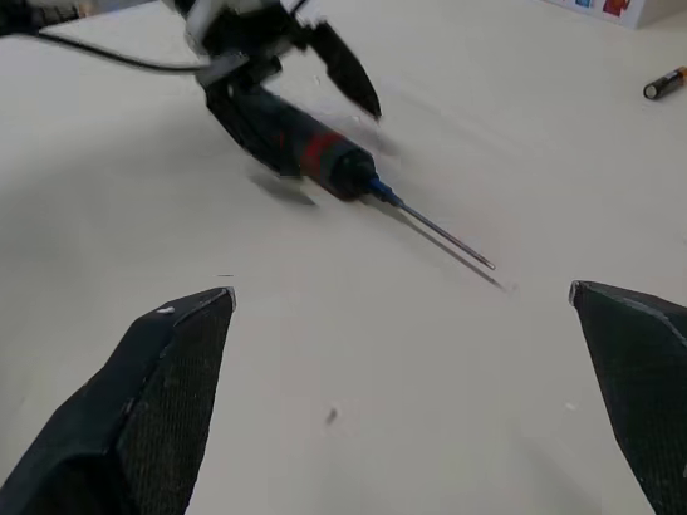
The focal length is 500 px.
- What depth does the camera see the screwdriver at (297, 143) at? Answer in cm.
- 32.2 centimeters
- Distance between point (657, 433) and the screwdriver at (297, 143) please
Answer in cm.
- 28.0 centimeters
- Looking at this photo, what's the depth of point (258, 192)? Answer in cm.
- 33.7 centimeters
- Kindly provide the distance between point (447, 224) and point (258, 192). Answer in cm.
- 12.8 centimeters
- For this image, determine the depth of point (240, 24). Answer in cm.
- 28.2 centimeters
